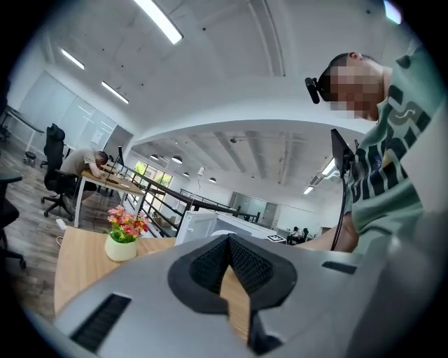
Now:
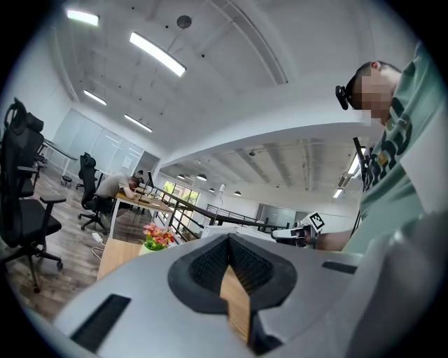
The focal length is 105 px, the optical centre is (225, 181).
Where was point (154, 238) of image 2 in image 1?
[122, 227]
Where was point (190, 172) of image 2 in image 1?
[164, 153]
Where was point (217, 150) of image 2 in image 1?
[197, 131]
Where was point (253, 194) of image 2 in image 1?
[228, 182]
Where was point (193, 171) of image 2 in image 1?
[168, 152]
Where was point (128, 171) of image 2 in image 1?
[97, 147]
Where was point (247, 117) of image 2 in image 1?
[236, 101]
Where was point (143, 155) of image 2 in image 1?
[116, 130]
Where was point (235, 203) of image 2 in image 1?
[209, 190]
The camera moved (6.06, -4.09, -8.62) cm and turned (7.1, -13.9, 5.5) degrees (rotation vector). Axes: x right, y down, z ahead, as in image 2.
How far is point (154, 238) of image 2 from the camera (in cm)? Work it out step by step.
Same point in image 1: (122, 227)
Lens distortion: too large to triangulate
Depth ≈ 36.7 cm
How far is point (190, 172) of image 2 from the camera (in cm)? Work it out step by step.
Same point in image 1: (164, 153)
Lens distortion: too large to triangulate
Depth ≈ 664.5 cm
